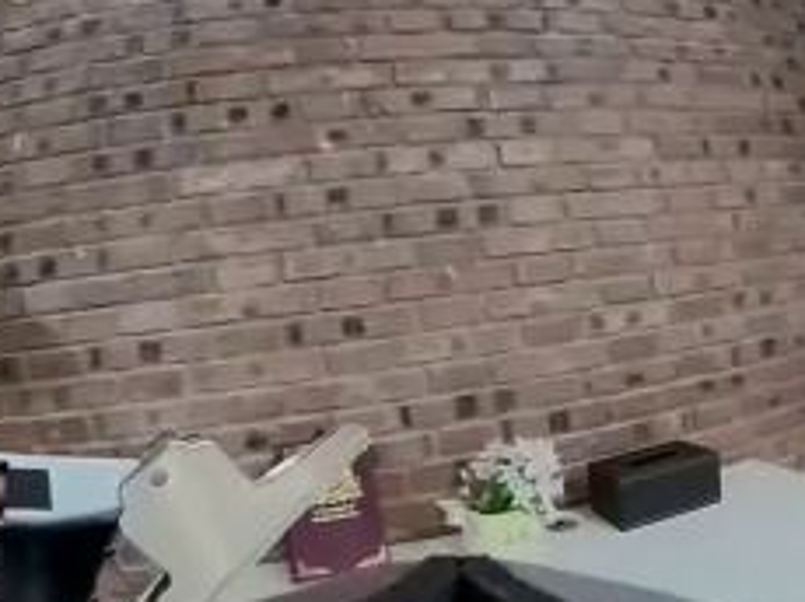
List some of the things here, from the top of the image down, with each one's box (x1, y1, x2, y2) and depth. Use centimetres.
black tissue box: [592, 441, 721, 532]; 83.0 cm
potted white flower: [441, 441, 564, 556]; 78.4 cm
maroon passport: [284, 452, 388, 581]; 79.5 cm

